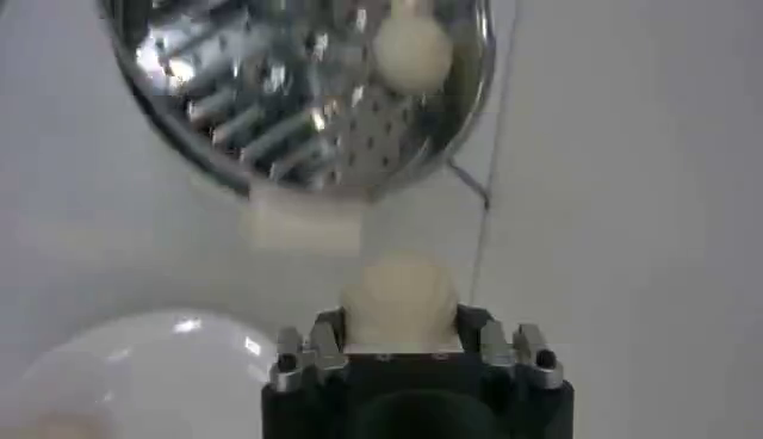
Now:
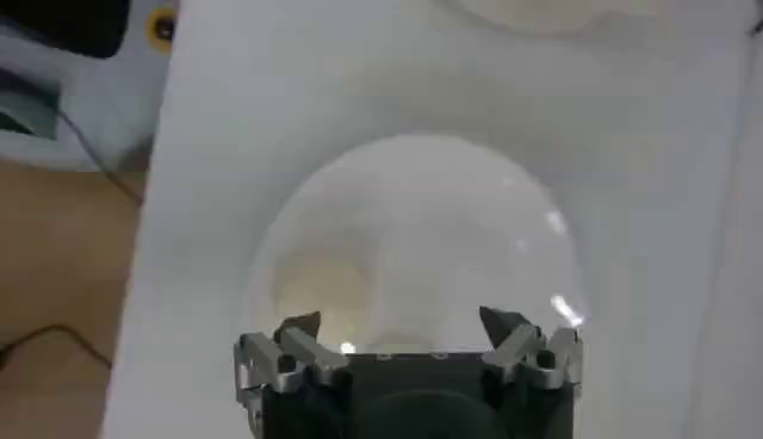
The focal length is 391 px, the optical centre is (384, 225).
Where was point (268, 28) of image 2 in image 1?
[25, 212]
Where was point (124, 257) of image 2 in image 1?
out of view
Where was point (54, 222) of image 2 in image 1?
out of view
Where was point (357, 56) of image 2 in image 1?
[116, 234]
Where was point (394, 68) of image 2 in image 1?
[153, 243]
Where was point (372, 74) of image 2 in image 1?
[131, 249]
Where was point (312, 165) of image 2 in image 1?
[60, 332]
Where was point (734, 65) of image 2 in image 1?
[470, 228]
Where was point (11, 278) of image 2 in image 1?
out of view
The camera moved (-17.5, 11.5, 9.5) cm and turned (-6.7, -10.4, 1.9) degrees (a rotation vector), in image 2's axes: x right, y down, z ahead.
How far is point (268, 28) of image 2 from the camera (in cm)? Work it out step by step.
Match in image 1: (25, 212)
Lens distortion: small
Without the rotation = (25, 212) rotated by (6.7, 10.4, -1.9) degrees = (135, 180)
Parallax in y = 180 - 28 = 152 px
Pixels from centre = 180 - 225 = -45 px
Depth = (focal length · move down - pixels from centre · move ahead) / parallax = (391 · 11.5 - (-45) · 9.5) / 152 = (4496.5 - (-427.5)) / 152 = 4924 / 152 = 32.4 cm
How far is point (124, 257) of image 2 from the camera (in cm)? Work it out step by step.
Match in image 1: out of view, so can't triangulate
Depth ≈ 96.1 cm
